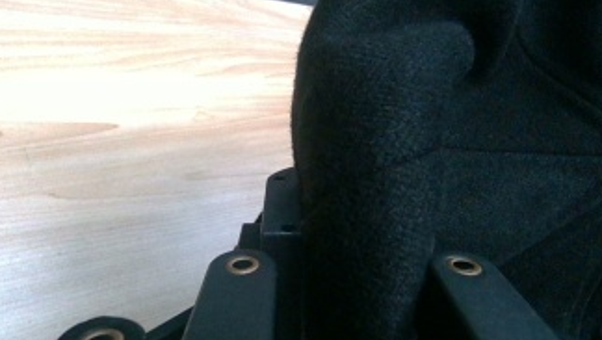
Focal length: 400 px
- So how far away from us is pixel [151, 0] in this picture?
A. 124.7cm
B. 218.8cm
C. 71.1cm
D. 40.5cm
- D. 40.5cm
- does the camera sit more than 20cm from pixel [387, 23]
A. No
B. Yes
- A. No
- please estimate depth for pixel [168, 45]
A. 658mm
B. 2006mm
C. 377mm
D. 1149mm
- C. 377mm
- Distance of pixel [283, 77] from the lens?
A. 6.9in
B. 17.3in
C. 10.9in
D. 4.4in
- B. 17.3in
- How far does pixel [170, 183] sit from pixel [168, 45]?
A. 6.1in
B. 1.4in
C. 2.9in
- A. 6.1in
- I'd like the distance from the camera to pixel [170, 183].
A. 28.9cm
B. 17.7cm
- A. 28.9cm
